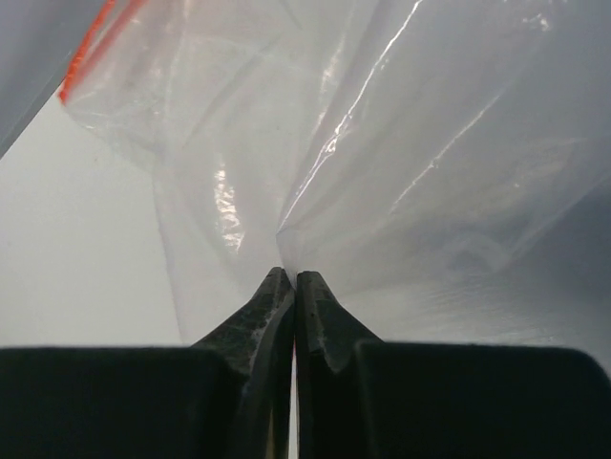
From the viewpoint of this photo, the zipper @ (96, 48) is 11 inches away.
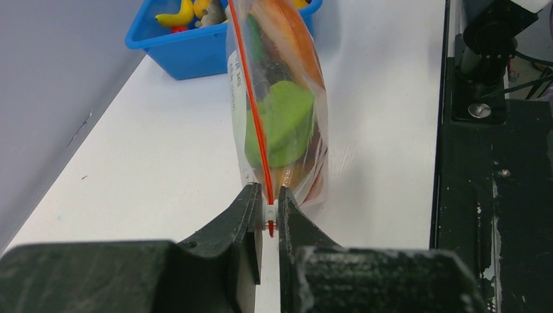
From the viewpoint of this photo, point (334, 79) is 21 inches away.
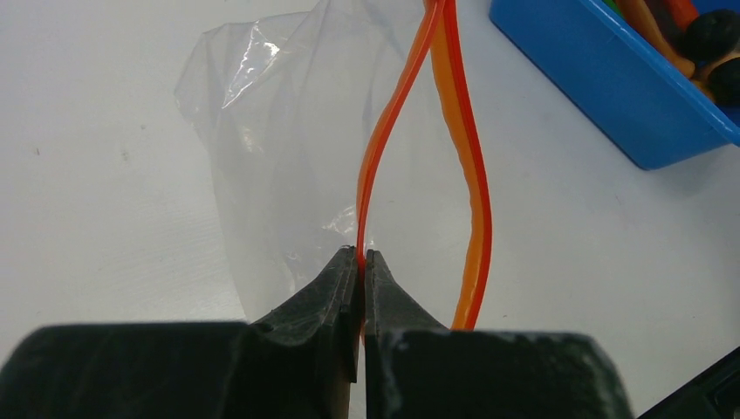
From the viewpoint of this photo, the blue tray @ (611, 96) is 19 inches away.
